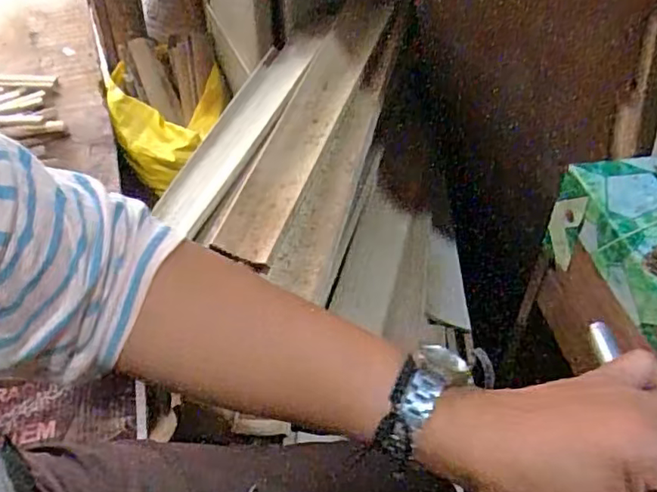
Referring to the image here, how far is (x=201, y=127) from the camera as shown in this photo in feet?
3.208

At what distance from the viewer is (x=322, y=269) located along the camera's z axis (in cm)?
58.1

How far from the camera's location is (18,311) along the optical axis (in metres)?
0.271

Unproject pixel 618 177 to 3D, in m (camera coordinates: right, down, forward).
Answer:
(0.218, -0.053, 0.453)

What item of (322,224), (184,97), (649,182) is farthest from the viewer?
(184,97)

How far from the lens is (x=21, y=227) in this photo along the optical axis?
252 millimetres

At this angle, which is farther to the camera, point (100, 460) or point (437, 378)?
point (100, 460)

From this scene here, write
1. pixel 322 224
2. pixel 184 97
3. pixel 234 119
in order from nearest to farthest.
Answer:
pixel 322 224 < pixel 234 119 < pixel 184 97

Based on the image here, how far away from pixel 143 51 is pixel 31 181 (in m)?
0.887

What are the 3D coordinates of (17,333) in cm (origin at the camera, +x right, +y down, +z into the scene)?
(-15.6, 4.4, 27.8)

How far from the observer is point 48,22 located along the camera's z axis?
1.271 metres

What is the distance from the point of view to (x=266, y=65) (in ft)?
2.430

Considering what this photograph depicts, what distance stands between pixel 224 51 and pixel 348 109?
1.737ft

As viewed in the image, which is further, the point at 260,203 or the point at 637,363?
the point at 260,203

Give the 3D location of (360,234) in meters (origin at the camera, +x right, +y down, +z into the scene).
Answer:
(0.038, -0.015, 0.711)

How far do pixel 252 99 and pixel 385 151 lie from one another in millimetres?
175

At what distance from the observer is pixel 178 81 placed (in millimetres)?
1015

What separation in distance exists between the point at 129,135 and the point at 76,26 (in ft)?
1.235

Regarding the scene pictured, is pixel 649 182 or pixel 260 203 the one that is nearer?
pixel 649 182

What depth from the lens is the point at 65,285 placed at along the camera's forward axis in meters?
0.277

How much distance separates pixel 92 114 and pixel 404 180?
0.684 meters

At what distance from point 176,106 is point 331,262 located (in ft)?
2.021

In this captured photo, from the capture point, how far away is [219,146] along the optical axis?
66.3cm
